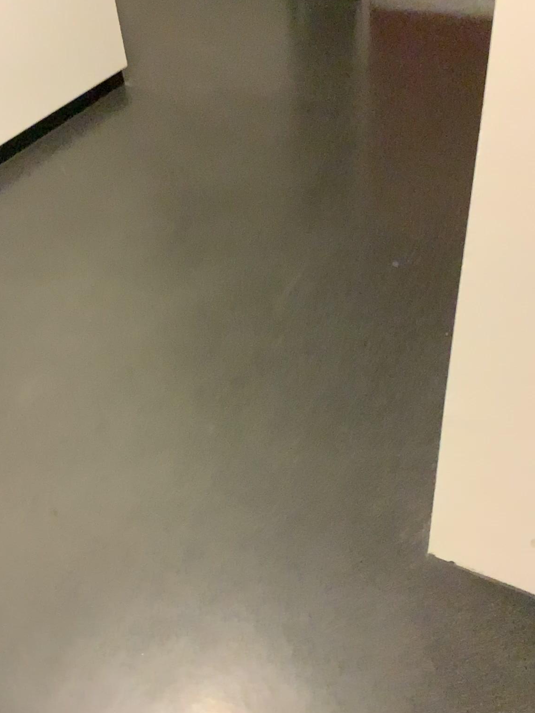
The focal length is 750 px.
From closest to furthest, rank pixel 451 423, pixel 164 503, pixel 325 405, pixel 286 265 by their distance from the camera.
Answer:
pixel 451 423
pixel 164 503
pixel 325 405
pixel 286 265

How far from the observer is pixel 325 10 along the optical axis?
403 cm

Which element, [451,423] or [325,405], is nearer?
[451,423]

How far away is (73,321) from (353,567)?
110cm

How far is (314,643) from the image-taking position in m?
1.38

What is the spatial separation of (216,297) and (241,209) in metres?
0.49

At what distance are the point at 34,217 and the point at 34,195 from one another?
15cm

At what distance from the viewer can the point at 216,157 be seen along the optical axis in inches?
111

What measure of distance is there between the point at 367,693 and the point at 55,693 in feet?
1.81

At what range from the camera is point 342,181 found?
2625 millimetres

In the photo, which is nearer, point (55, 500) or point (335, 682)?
point (335, 682)

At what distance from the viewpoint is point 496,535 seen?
138cm

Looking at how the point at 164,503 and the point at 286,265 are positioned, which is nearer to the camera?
the point at 164,503

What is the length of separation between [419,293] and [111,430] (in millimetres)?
941

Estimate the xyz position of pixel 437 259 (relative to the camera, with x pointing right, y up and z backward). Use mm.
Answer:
(509, 294, -2249)

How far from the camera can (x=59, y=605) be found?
1468 mm

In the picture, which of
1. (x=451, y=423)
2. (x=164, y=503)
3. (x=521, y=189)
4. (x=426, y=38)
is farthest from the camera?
(x=426, y=38)

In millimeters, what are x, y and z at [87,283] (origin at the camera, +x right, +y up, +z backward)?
(-556, 226, -2279)

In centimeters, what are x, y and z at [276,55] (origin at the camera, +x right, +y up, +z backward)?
(4, 146, -357)

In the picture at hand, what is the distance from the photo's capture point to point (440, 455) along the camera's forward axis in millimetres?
1305

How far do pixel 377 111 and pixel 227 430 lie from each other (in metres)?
1.80

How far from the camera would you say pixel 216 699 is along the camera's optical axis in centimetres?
132

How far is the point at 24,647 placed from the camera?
4.62 feet
